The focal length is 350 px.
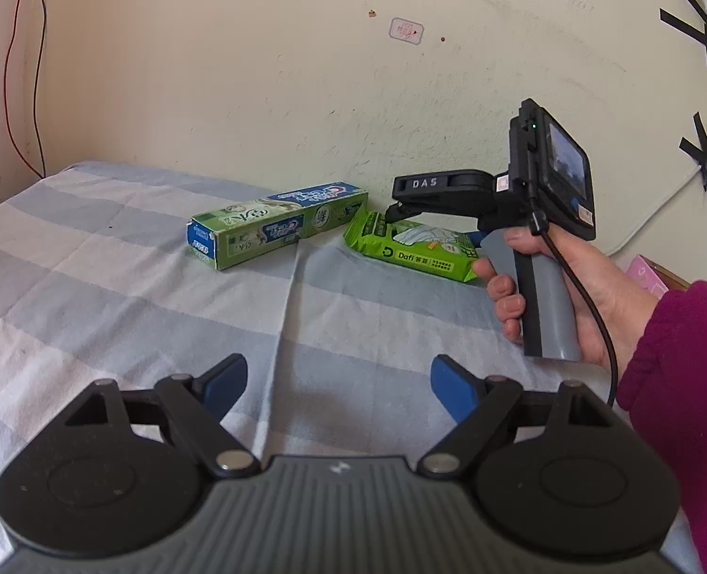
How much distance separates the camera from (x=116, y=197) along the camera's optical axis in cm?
30.2

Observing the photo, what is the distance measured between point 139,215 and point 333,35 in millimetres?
267

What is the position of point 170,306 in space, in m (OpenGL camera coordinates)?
(-0.117, -0.013, -0.204)

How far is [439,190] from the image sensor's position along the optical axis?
25.5 centimetres

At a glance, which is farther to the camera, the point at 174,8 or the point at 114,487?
the point at 174,8

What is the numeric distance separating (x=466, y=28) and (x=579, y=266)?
0.880 ft

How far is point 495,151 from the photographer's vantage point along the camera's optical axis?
0.35 m

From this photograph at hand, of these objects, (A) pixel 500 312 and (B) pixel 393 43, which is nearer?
(A) pixel 500 312

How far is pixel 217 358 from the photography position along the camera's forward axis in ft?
0.60

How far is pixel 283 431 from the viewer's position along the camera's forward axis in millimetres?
157

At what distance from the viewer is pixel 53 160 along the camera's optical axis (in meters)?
0.37

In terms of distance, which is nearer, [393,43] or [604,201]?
[393,43]

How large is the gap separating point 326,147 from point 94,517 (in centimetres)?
38.7

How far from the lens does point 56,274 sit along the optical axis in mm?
192

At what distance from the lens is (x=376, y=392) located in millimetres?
191

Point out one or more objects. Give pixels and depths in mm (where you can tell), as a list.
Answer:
- bed (113, 276): 209 mm
- magenta sleeve (679, 398)
- black cable (596, 312)
- red wire (5, 91)
- wall (300, 94): 336 mm

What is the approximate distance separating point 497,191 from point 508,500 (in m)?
0.23

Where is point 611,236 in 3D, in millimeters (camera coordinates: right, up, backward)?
(367, 68, -394)
